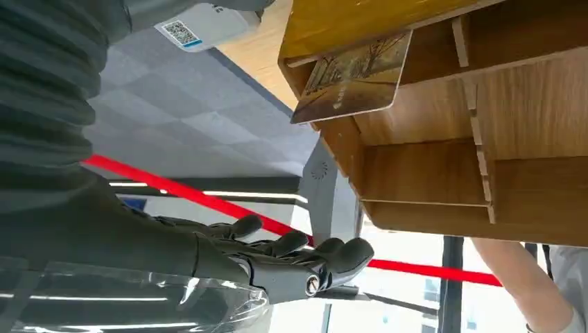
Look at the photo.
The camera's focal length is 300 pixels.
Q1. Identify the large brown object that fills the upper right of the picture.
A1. A wooden shelf unit

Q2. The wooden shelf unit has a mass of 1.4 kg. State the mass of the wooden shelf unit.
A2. The wooden shelf unit has a mass of 1.4 kg.

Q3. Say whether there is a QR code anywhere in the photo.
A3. Yes, there is.

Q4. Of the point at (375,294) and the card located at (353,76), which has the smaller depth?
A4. card located at (353,76)

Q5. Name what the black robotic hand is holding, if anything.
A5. Nothing visible

